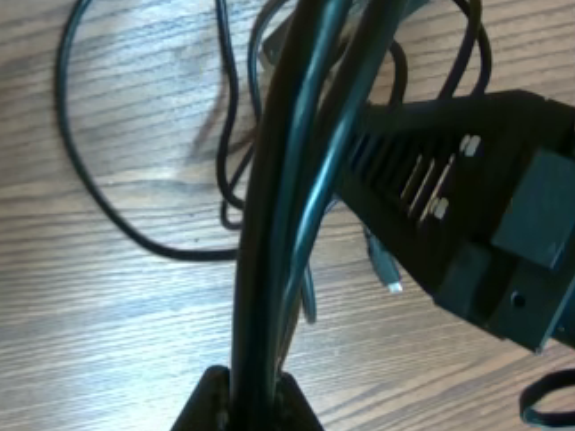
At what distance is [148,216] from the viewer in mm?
307

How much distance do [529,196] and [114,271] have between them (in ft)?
0.745

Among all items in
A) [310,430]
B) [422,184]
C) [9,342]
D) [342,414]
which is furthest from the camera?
[342,414]

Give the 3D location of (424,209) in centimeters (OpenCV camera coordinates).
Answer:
(4.3, -0.2, 18.5)

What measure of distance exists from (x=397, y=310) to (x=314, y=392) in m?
0.075

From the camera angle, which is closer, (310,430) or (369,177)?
(310,430)

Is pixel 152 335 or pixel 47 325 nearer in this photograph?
pixel 47 325

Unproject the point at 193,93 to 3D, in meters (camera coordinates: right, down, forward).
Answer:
(-0.049, -0.063, 0.296)

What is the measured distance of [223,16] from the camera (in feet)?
0.943

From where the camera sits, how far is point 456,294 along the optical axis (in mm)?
153

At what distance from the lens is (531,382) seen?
43.2cm

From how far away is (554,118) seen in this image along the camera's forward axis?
0.165m

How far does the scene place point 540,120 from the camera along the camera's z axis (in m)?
0.166

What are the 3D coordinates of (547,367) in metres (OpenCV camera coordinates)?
(0.189, 0.111, 0.433)

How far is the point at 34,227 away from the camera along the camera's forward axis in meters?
0.290

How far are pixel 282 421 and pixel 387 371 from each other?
330 mm

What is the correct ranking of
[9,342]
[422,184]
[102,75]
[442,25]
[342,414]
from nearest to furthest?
1. [422,184]
2. [102,75]
3. [9,342]
4. [442,25]
5. [342,414]

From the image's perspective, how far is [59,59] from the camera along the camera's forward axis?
0.883 feet

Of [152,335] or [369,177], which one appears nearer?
[369,177]

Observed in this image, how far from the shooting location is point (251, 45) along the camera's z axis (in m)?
0.298

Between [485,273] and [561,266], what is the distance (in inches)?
0.76

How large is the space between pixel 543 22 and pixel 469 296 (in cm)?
26.2

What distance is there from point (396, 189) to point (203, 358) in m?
0.197
